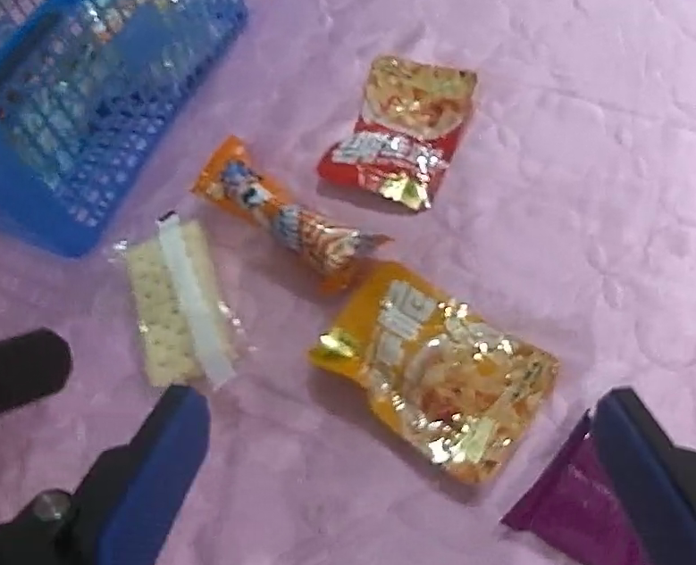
Prompt: I'm trying to figure out how much farther back the spot at pixel (229, 262) is than the spot at pixel (467, 415). Any idea, in centimetres?
Response: 5.7 centimetres

Prompt: I'm trying to figure out how much farther back the spot at pixel (442, 11) is than the spot at pixel (474, 221). Any idea, in centimetres?
Response: 7.2 centimetres

Prompt: I'm trying to figure out how much farther back the spot at pixel (197, 85) is than the spot at pixel (7, 211). Any idea, in centimetres?
Response: 9.0 centimetres

